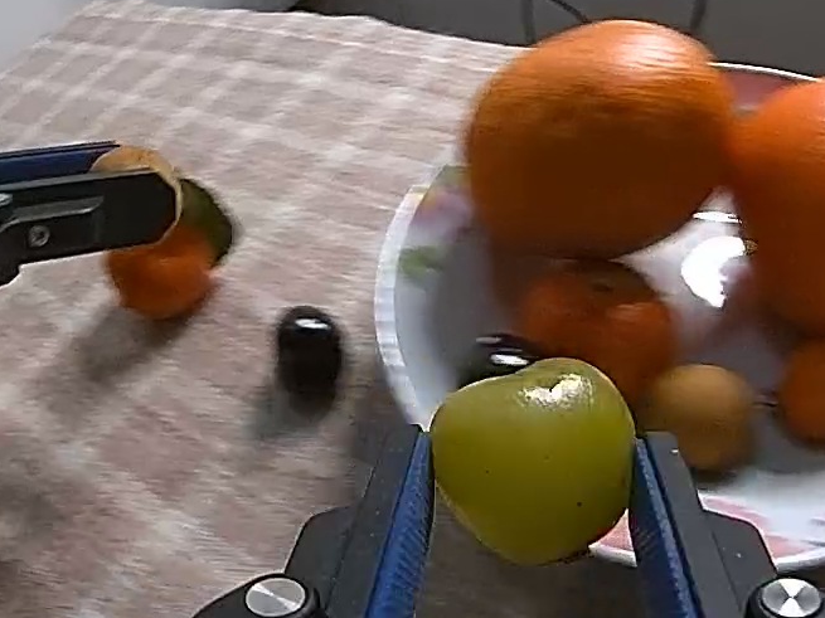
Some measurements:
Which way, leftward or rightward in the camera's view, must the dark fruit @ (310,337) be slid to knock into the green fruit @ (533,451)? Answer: rightward
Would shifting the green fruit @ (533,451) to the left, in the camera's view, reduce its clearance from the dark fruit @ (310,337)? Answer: yes
